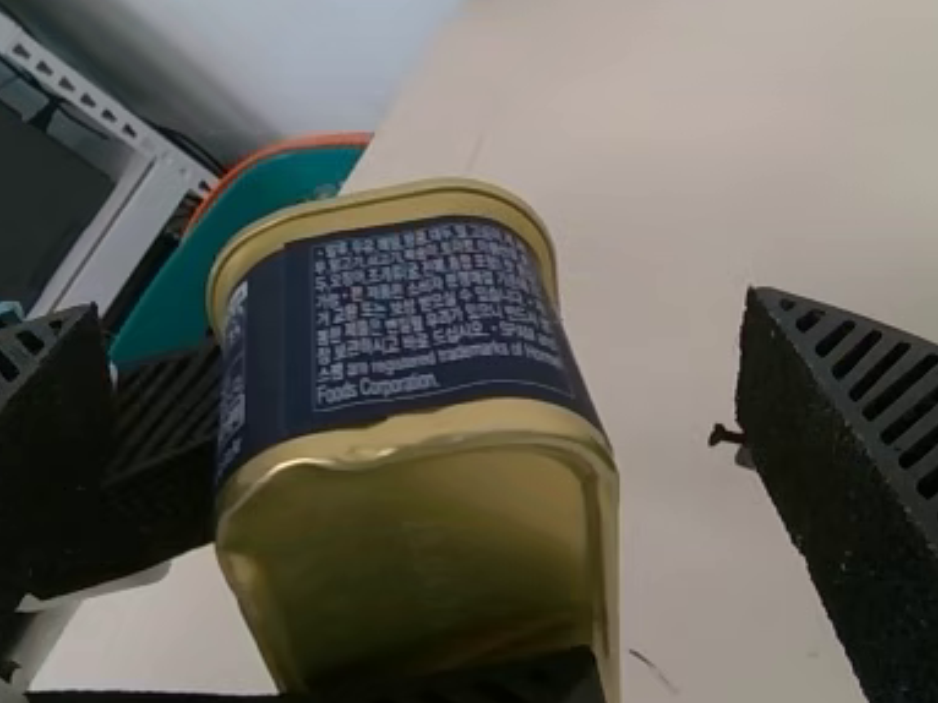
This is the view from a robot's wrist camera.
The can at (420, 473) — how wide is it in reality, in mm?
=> Something like 50 millimetres.
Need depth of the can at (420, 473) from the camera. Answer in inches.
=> The camera is 4.6 inches from the can at (420, 473).
